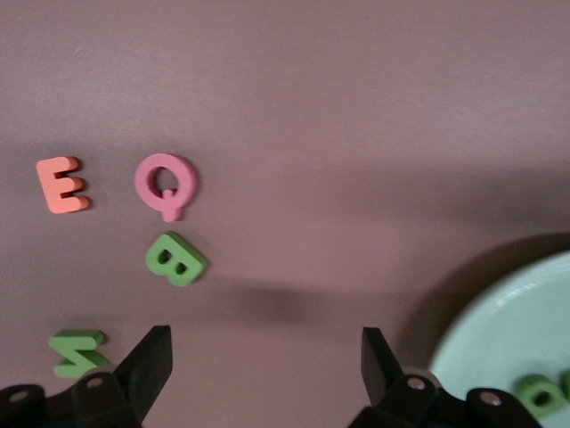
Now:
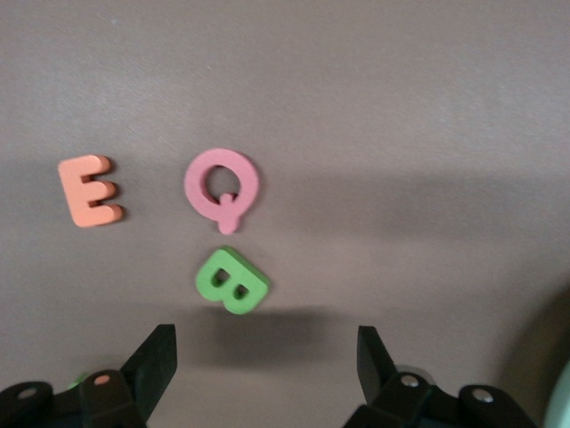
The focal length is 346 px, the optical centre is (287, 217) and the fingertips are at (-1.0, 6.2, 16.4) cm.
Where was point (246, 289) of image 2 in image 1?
[185, 266]
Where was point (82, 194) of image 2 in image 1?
[55, 188]
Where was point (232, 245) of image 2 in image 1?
[175, 230]
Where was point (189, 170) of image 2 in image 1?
[138, 170]
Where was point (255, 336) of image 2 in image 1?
[194, 305]
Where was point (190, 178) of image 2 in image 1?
[138, 177]
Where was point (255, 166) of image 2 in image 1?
[192, 167]
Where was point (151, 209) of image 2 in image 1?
[111, 200]
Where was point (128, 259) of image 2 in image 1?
[94, 239]
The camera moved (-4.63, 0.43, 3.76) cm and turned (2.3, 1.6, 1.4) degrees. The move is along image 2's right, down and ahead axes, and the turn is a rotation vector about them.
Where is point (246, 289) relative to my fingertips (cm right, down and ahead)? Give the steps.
Same point in image 1: (185, 266)
Lens distortion: small
With the camera's turn undone = (185, 266) rotated by (-2.3, -1.6, -1.4) degrees = (175, 283)
Disparity in x = 175 − 246 = -71 px
Pixels from centre = 175 − 287 = -112 px
Depth = (focal length × move right − pixels from centre × move ahead) ÷ disparity = (346 × (-4.63) − (-112) × 3.76) ÷ (-71) = (-1601.98 − (-421.12)) ÷ (-71) = -1180.86 ÷ (-71) = 16.6 cm
Right of the camera = (x − centre x) × depth ÷ focal length = (246 − 287) × 16.6 ÷ 346 = -2.0 cm
Down from the camera = (y − centre y) × depth ÷ focal length = (289 − 217) × 16.6 ÷ 346 = 3.5 cm
From the fingertips = (right, down, depth) − fingertips = (-2.0, 3.5, 16.6) − (-1.0, 6.2, 16.4) = (-1.0, -2.7, 0.2) cm
Between the fingers? no
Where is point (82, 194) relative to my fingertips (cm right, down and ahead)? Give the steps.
Same point in image 1: (55, 188)
Lens distortion: small
With the camera's turn undone = (55, 188) rotated by (-2.3, -1.6, -1.4) degrees = (41, 207)
Disparity in x = 41 − 82 = -41 px
Pixels from centre = 41 − 287 = -246 px
Depth = (focal length × move right − pixels from centre × move ahead) ÷ disparity = (346 × (-4.63) − (-246) × 3.76) ÷ (-41) = (-1601.98 − (-924.96)) ÷ (-41) = -677.02 ÷ (-41) = 16.5 cm
Right of the camera = (x − centre x) × depth ÷ focal length = (82 − 287) × 16.5 ÷ 346 = -9.8 cm
Down from the camera = (y − centre y) × depth ÷ focal length = (194 − 217) × 16.5 ÷ 346 = -1.1 cm
From the fingertips = (right, down, depth) − fingertips = (-9.8, -1.1, 16.5) − (-1.0, 6.2, 16.4) = (-8.8, -7.3, 0.1) cm
Between the fingers? no
